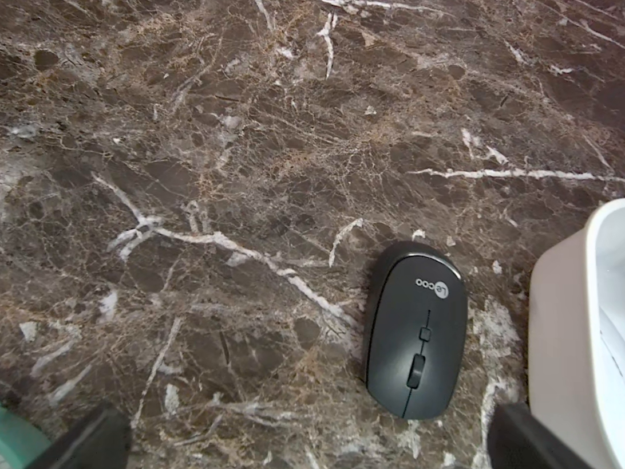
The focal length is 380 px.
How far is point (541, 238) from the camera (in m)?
0.293
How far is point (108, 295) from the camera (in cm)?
21.7
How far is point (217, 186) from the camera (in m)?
0.257
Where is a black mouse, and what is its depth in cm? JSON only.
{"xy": [414, 333], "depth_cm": 21.5}
